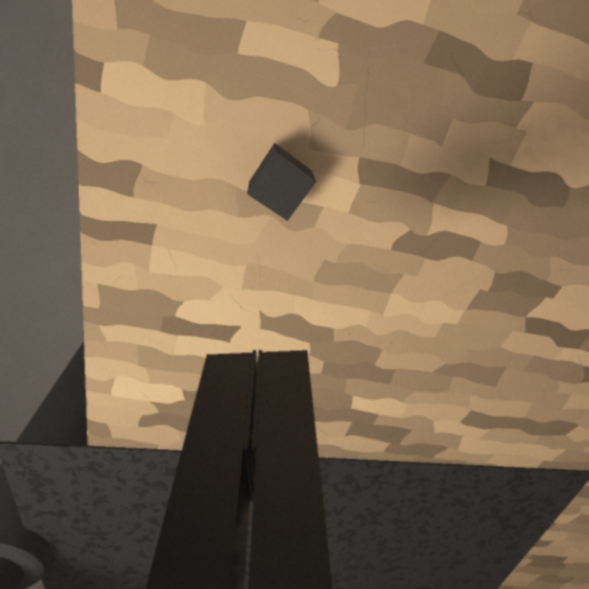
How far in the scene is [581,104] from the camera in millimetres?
208

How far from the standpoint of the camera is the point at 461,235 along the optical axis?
243 mm

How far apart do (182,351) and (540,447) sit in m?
0.33

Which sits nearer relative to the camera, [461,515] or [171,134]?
[171,134]

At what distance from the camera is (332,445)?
1.101ft

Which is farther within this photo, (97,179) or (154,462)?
(154,462)

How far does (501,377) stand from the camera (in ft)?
1.00

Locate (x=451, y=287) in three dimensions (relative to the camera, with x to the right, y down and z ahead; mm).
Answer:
(106, -5, 262)

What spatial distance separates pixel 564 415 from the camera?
13.15 inches

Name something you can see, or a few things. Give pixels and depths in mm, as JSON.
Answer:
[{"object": "cube", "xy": [281, 182], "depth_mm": 194}]

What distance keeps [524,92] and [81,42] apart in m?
0.22

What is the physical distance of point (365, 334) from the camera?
27.8cm

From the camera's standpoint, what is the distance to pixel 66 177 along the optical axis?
1.06 metres

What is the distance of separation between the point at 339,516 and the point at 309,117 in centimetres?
36.6

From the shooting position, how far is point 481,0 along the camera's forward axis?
0.598 ft

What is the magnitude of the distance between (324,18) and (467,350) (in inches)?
9.19

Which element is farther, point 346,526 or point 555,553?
point 555,553

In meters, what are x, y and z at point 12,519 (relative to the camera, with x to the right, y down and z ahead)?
(-0.265, 0.211, 0.365)
